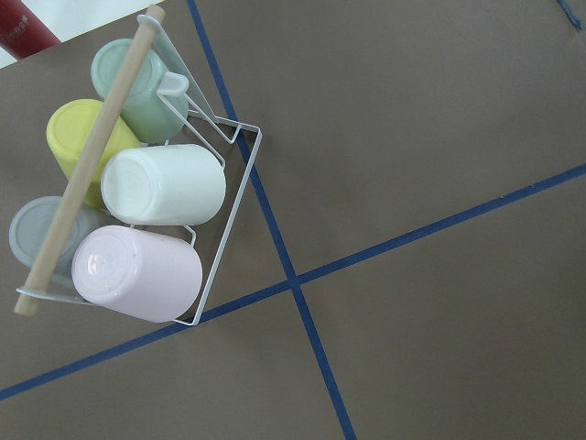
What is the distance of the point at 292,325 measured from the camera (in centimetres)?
44.1

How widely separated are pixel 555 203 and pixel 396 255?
17.2cm

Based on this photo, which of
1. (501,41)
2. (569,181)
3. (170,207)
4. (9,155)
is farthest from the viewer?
(9,155)

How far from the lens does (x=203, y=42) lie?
53.1cm

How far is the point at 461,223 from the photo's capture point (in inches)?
17.52

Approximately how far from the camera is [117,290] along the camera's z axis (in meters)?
0.299

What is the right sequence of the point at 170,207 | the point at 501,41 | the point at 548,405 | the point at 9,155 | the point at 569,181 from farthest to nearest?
the point at 9,155 → the point at 501,41 → the point at 569,181 → the point at 548,405 → the point at 170,207

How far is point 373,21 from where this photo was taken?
0.510m

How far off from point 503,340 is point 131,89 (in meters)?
0.409

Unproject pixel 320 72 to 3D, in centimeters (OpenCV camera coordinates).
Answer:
(3.2, -17.6, 50.2)

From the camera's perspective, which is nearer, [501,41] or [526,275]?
[526,275]

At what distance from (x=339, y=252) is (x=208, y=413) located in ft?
0.695

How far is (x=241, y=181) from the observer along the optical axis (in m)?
0.480

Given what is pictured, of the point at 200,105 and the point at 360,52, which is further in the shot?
the point at 360,52

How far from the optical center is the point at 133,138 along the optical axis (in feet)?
1.206

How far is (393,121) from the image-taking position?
1.571 ft

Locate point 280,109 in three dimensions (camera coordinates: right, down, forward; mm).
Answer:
(-15, -132, 498)

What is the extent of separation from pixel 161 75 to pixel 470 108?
1.075 feet

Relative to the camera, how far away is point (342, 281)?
0.445 metres

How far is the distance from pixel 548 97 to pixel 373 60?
19.5 centimetres

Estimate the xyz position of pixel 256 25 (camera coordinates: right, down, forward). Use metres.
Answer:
(-0.045, -0.244, 0.527)

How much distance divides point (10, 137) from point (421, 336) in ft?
1.778

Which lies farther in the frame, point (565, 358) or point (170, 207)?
point (565, 358)
